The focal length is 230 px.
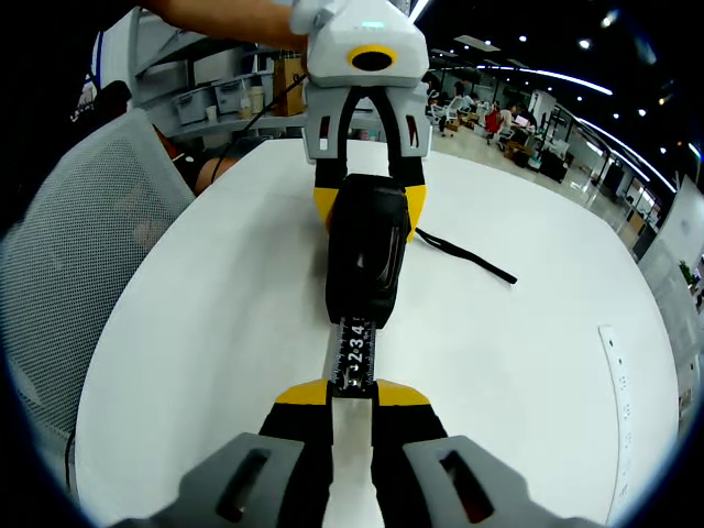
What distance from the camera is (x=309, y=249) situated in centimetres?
21.8

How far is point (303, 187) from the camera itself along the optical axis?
0.982 feet

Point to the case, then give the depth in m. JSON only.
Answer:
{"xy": [369, 246], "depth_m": 0.124}

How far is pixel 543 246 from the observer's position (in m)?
0.268

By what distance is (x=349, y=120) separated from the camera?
150mm

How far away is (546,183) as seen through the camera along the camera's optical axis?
267.1 cm

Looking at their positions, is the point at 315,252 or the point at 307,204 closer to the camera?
the point at 315,252

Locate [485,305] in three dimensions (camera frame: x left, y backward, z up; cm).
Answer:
(-11.6, -18.9, -3.1)

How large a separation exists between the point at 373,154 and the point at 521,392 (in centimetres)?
43.5

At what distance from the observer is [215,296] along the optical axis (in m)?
0.172

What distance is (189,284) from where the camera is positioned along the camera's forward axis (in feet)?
0.579

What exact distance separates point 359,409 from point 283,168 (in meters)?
0.355

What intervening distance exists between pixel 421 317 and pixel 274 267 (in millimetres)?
133

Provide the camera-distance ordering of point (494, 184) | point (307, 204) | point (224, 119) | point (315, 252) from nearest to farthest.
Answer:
1. point (315, 252)
2. point (307, 204)
3. point (494, 184)
4. point (224, 119)

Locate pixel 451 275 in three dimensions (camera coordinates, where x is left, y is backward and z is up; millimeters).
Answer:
(-89, -209, -4)

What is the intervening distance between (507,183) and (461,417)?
0.491m

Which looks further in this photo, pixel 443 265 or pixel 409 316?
pixel 443 265

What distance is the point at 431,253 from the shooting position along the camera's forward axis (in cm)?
22.7
